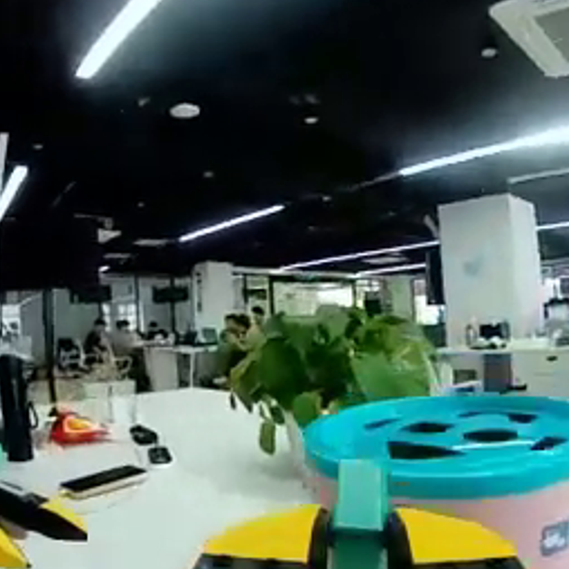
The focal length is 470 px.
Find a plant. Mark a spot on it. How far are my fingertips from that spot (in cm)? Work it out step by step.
Where the fingertips would meet: at (380, 490), depth ~ 12.8 cm
Plant: at (339, 357), depth ~ 72.7 cm
Forward = object depth - fingertip depth = 72.7 - 12.8 = 59.9 cm
Right of the fingertips ~ -1.4 cm
Down from the fingertips ~ 3.6 cm
Straight-line distance = sqrt(forward**2 + right**2 + down**2) = sqrt(59.9**2 + (-1.4)**2 + 3.6**2) = 60.0 cm
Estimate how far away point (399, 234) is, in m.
6.033
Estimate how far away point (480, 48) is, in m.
2.629
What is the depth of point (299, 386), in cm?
71.7
